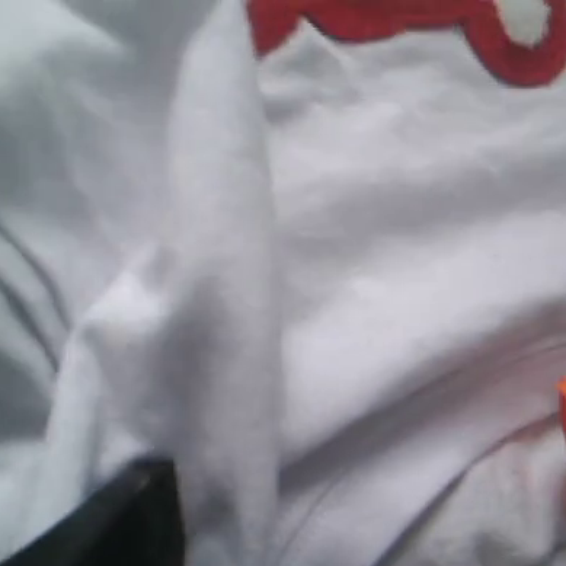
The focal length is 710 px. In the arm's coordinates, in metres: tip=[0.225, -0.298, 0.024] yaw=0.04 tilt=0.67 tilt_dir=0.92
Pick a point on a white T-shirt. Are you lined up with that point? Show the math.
White T-shirt: at (499, 246)
Spot straight below the gripper: (326, 492)
Error right in the picture ≈ 0.044 m
Error up in the picture ≈ 0.055 m
Picture right, in the arm's axes = (cos(yaw), sin(yaw)) = (cos(0.04), sin(0.04)) = (0.999, 0.040)
Picture up, in the arm's axes = (-sin(yaw), cos(yaw)) = (-0.040, 0.999)
Move = error right * picture right + error up * picture up = 0.044 * (0.999, 0.040) + 0.055 * (-0.040, 0.999) = (0.042, 0.057) m
New position = tip + move = (0.225, -0.298) + (0.042, 0.057) = (0.267, -0.241) m
Distance to move = sqrt(0.042^2 + 0.057^2) = 0.071 m
Lined up (within 0.02 m)? 0.071 >= 0.02, so no
